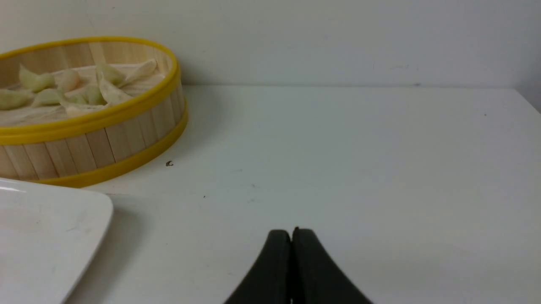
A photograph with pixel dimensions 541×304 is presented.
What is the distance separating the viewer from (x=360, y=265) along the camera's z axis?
29.7 centimetres

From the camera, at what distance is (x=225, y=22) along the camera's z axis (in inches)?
20.32

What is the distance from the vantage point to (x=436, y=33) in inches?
19.78

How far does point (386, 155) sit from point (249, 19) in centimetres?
25.8

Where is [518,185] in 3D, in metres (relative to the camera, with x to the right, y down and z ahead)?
(0.231, 0.025, 0.371)

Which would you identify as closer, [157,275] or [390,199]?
[157,275]

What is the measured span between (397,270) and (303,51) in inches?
13.32

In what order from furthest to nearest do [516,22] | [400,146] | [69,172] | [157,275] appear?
[516,22] → [400,146] → [69,172] → [157,275]

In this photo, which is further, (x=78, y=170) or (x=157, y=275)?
(x=78, y=170)

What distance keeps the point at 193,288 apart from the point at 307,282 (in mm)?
220

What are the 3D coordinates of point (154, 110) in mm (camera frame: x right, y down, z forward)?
(-129, -50, 401)

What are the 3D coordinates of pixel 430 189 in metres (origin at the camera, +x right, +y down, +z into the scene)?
(0.145, 0.030, 0.368)

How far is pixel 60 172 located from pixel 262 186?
0.635 feet

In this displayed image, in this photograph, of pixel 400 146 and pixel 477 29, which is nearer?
pixel 400 146

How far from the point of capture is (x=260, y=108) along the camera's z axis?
0.508m

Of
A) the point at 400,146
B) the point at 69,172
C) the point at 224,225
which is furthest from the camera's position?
the point at 400,146

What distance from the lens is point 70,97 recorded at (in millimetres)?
461

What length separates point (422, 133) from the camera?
450mm

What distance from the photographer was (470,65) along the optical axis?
1.718 ft

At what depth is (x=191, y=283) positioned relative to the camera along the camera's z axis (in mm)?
286

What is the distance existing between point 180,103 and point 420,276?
315 mm

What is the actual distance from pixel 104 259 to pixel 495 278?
0.987 feet

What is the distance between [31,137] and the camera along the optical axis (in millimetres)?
343
